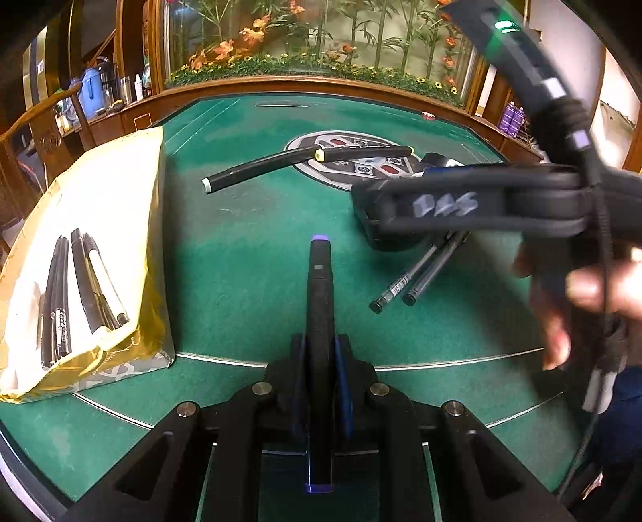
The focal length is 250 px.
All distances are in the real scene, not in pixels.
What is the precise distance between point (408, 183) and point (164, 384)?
0.15m

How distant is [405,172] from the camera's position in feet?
0.88

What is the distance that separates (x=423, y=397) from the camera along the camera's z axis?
11.6 cm

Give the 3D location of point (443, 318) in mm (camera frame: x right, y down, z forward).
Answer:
(85, 29, 150)

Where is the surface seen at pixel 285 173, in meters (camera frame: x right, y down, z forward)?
(-0.034, -0.108, 0.241)

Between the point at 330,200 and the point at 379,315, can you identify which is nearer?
the point at 379,315

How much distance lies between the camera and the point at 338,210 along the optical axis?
21.0 centimetres

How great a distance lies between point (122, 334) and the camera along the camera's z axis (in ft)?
0.24

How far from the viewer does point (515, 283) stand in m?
0.18

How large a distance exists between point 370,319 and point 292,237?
0.08 metres

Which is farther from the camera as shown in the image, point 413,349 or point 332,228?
point 332,228

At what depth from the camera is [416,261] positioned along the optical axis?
0.18m

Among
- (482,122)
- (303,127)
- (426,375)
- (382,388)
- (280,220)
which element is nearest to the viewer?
(382,388)

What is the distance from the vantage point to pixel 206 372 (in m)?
0.11

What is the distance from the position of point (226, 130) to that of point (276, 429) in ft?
1.34

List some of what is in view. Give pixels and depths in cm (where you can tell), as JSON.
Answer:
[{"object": "wooden rail", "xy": [321, 86], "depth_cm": 96.0}, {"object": "gold box", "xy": [100, 201]}]

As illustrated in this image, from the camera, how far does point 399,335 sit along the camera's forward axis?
139mm

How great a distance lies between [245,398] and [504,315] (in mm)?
193
